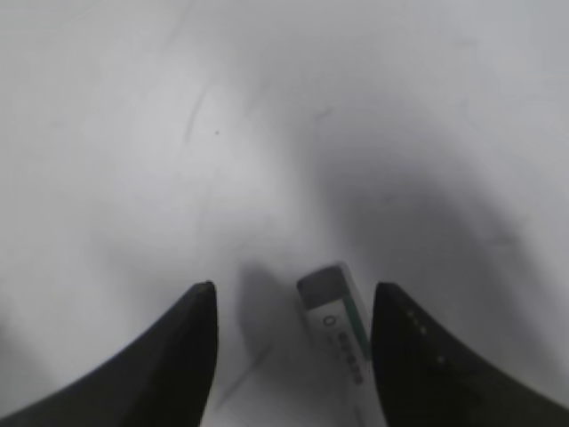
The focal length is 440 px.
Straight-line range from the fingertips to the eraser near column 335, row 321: 2.5 centimetres.
